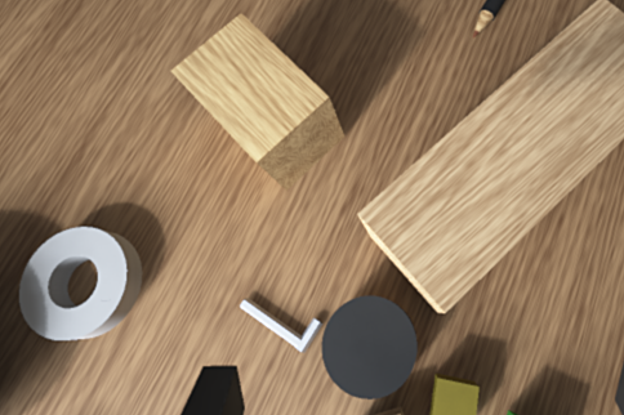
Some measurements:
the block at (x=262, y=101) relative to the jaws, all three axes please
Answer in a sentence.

Getting the fingertips onto the block at (x=262, y=101) requires moving 0.080 m to the left, 0.005 m up and 0.188 m forward.

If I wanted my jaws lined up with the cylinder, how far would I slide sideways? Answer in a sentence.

The left/right gap between the gripper fingers and the cylinder measures 0.018 m to the left.

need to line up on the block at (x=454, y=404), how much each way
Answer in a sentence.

Aligning the claw with the block at (x=454, y=404) in the gripper frame takes 0.029 m to the right and 0.143 m down.

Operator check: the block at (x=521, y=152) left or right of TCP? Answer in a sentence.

From the hand's current position, the block at (x=521, y=152) is to the right.

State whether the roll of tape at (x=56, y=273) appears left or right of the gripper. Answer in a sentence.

Relative to the end effector, the roll of tape falls on the left.

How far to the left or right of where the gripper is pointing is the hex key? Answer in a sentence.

The TCP must translate sideways to align with the hex key, by 0.072 m to the left.

